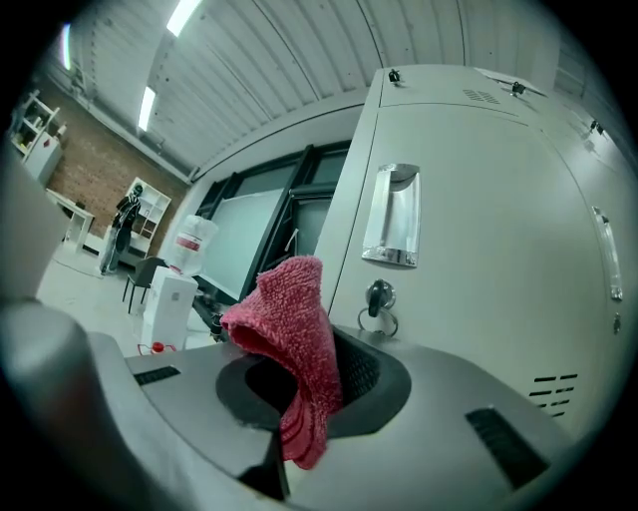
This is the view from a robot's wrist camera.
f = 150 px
The handle near 390,215 vs the cloth near 293,320: how much deeper into the scene is the first?
a. 2 centimetres
b. 4 centimetres
c. 7 centimetres
d. 1 centimetre
c
The spot at pixel 241,180 vs the spot at pixel 424,315: how much deeper into the scene is the first?
a. 89 centimetres
b. 228 centimetres
c. 365 centimetres
d. 142 centimetres
b
The spot at pixel 255,228 vs the spot at pixel 403,195: how much deeper into the scene is the first?
a. 305 centimetres
b. 139 centimetres
b
The spot at pixel 213,312 vs the spot at pixel 341,131: how much deeper into the scene is the first?
a. 23 centimetres
b. 36 centimetres
c. 88 centimetres
d. 57 centimetres
b
